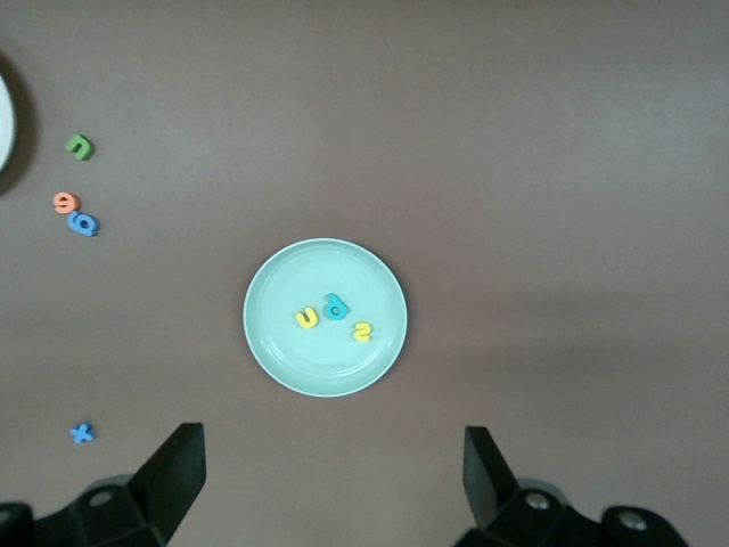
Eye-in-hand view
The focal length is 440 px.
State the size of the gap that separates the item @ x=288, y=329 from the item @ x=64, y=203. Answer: ~23.3 centimetres
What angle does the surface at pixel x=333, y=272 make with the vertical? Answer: ~87 degrees
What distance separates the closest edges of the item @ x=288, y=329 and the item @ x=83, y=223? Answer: ~20.3 centimetres
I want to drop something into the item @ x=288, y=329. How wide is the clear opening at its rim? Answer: ~18.8 centimetres
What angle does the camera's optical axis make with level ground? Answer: ~81 degrees
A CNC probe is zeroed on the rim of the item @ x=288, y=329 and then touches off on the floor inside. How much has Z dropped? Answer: ~1.7 centimetres
